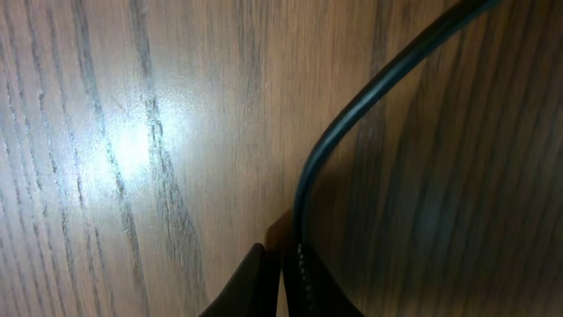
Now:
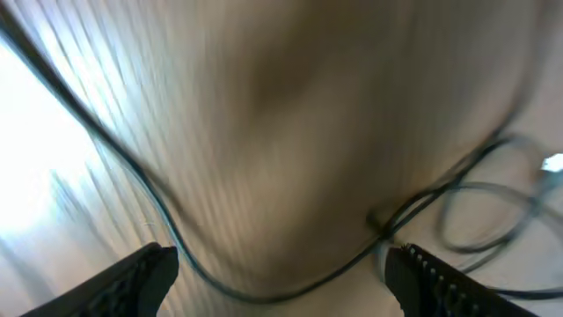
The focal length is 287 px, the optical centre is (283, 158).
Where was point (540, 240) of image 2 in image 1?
out of view
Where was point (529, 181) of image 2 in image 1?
out of view
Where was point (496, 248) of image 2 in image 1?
out of view
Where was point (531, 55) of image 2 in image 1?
out of view
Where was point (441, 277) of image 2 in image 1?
on the gripper
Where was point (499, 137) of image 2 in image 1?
out of view
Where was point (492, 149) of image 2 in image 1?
out of view
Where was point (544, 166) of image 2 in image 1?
out of view
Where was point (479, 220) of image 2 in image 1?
out of view
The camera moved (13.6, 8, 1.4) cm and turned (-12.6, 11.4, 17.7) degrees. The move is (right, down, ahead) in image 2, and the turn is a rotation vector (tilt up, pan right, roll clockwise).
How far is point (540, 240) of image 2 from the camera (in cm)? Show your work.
Match in image 1: out of view, so can't triangulate
Depth by eye ≈ 31.9 cm
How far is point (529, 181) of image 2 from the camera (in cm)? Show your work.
Match in image 1: out of view, so can't triangulate
Depth by eye ≈ 26.3 cm
